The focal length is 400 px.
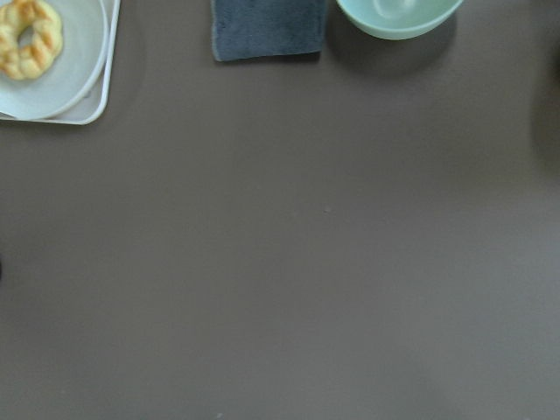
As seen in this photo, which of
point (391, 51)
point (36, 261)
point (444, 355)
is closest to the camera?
point (444, 355)

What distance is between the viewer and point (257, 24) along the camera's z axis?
0.454 metres

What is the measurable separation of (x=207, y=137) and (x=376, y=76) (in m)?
0.196

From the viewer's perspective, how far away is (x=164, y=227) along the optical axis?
459 millimetres

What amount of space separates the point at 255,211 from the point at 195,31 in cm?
22.4

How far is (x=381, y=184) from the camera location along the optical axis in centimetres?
41.5

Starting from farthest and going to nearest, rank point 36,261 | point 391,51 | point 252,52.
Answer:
point 36,261
point 252,52
point 391,51

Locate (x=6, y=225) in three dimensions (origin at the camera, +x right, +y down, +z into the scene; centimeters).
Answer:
(-34.3, 2.1, 50.5)

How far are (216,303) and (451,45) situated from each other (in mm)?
365

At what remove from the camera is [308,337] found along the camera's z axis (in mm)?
416

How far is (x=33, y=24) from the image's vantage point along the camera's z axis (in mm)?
503

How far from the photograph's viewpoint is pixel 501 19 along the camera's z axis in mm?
407

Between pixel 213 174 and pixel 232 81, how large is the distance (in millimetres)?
109

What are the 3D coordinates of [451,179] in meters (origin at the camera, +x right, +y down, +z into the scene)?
(0.169, -0.029, 0.402)

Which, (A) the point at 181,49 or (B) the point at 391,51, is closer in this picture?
(B) the point at 391,51

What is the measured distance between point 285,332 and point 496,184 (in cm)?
25.7

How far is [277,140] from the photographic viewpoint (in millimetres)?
442

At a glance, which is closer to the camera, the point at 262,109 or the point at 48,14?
the point at 262,109

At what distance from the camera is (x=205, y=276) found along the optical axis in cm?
44.4

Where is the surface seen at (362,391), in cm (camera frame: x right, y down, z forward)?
(8.1, 18.1, 40.1)

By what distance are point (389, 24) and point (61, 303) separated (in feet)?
1.581

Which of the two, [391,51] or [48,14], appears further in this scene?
[48,14]

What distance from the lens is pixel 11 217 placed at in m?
0.504
